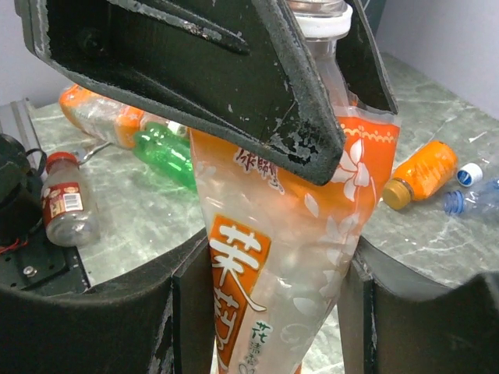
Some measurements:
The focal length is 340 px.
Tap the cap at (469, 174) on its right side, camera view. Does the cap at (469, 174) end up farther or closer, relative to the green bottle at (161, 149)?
closer

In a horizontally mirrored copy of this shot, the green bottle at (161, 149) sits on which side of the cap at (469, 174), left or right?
right

